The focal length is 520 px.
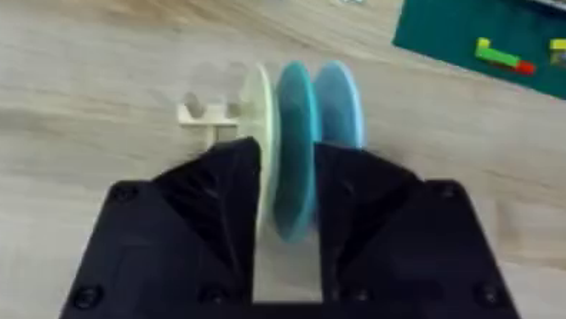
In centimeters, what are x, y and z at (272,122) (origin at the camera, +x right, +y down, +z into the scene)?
(-0.6, -2.0, 27.9)

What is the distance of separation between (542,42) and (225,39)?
0.258 meters

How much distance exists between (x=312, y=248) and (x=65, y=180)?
0.613ft

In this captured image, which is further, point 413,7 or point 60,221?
point 413,7

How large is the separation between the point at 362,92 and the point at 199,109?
12.7 centimetres

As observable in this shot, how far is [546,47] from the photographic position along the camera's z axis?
0.421 metres

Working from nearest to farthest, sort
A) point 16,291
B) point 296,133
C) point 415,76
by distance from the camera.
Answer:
point 296,133 → point 16,291 → point 415,76

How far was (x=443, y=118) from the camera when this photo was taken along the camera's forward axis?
1.350 feet

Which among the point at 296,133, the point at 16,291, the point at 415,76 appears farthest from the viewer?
the point at 415,76

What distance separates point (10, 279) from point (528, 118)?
1.331ft

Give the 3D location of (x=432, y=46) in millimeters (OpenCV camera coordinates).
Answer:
(120, -91, 415)

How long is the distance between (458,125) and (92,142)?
28.1cm

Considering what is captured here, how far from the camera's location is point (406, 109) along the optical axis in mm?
410

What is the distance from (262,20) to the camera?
1.338 feet

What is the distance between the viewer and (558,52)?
0.410m

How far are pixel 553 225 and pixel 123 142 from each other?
334mm

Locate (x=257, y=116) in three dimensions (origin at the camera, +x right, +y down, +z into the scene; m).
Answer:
(-0.014, -0.025, 0.298)

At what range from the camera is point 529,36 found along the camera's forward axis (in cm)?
42.0

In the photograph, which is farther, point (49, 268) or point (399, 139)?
point (399, 139)

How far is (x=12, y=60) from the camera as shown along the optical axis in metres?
0.388

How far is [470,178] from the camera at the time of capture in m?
0.408

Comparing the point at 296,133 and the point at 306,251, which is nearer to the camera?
the point at 296,133

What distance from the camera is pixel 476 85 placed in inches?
16.41
